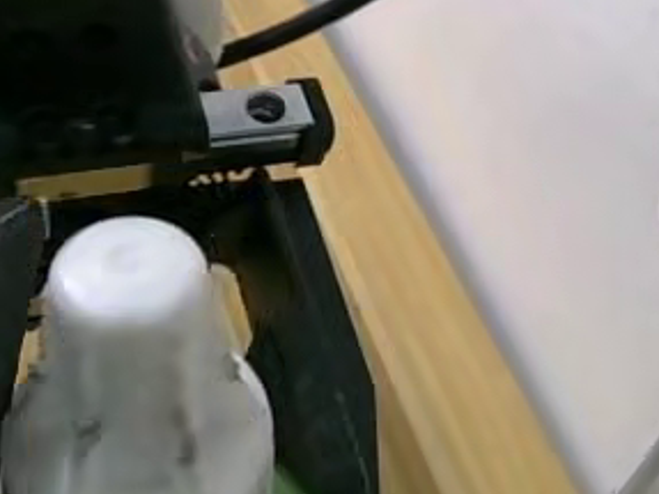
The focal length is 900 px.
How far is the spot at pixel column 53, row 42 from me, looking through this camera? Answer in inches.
approximately 5 inches
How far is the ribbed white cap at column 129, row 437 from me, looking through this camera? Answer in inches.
approximately 3 inches
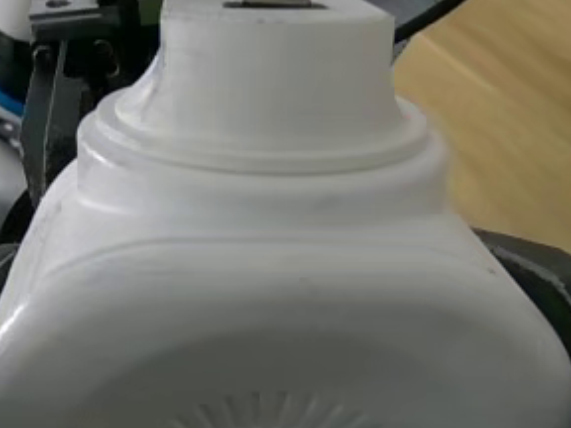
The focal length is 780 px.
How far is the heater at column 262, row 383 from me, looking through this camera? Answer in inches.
approximately 3 inches
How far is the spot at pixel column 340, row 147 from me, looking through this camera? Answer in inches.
approximately 3 inches
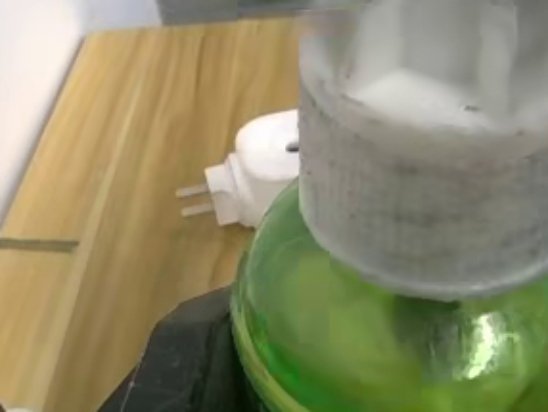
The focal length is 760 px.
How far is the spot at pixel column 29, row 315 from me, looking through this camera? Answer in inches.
approximately 15 inches
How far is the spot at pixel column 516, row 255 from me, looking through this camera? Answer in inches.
approximately 2 inches
